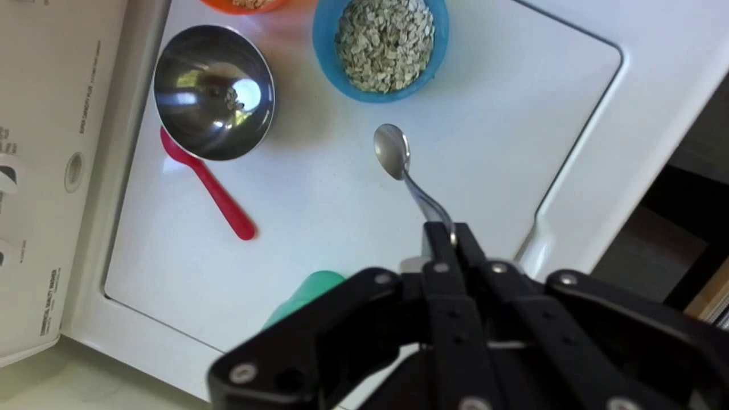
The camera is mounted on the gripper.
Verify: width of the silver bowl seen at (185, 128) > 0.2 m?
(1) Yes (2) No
(2)
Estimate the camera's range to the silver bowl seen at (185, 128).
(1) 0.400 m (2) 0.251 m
(1)
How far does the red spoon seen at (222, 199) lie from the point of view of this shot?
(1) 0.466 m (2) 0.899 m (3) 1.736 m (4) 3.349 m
(1)
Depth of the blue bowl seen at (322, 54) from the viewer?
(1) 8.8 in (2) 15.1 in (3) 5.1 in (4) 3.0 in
(2)
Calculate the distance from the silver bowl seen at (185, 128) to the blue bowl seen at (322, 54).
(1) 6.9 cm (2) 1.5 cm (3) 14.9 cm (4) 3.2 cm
(3)
